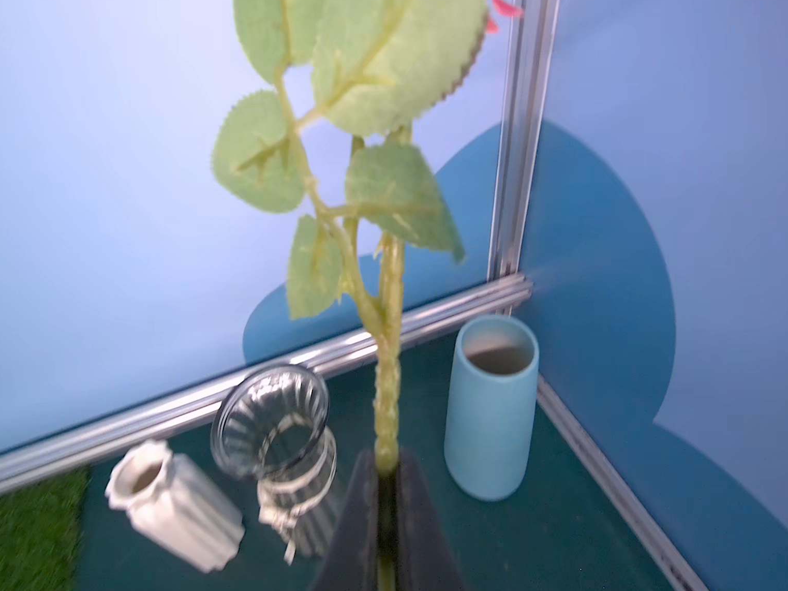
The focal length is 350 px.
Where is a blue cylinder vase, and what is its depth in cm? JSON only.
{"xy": [474, 431], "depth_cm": 33.1}
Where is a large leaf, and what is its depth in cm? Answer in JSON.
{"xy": [398, 34], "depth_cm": 6.6}
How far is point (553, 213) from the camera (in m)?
0.418
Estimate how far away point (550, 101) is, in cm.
38.2
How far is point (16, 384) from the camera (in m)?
0.425
